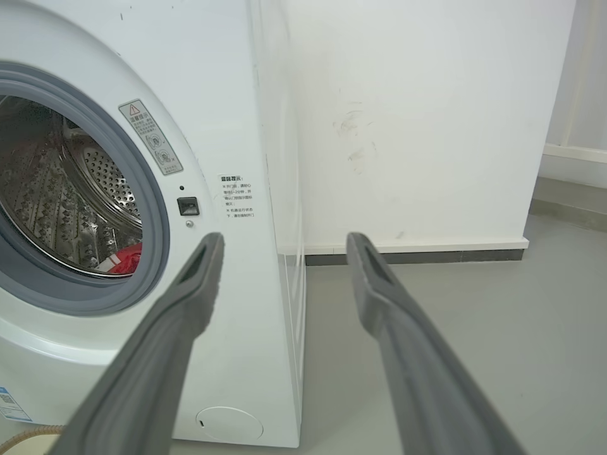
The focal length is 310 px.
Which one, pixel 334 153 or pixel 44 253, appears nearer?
pixel 44 253

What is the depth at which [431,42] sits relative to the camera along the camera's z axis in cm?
78.3

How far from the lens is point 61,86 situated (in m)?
0.293

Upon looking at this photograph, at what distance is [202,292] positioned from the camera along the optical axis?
8.4cm

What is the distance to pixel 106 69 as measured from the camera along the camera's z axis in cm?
28.3

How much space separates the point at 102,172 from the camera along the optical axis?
732mm

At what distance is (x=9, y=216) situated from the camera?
46.8cm

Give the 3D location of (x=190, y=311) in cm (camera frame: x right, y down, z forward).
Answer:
(-3.0, 2.2, 7.9)

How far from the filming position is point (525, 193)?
36.90 inches

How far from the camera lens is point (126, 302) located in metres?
0.419

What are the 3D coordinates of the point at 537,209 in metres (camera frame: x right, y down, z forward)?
(0.943, -0.073, 1.304)

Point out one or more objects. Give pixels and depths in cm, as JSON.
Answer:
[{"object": "red scrap", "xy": [126, 260], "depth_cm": 59.9}]

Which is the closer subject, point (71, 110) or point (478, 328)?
point (71, 110)

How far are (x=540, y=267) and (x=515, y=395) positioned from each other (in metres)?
0.516

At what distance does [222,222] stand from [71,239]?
0.510 meters

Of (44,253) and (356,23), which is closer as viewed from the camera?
(44,253)

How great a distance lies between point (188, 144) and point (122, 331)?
329 millimetres

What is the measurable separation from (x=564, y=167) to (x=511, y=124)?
73.5 cm
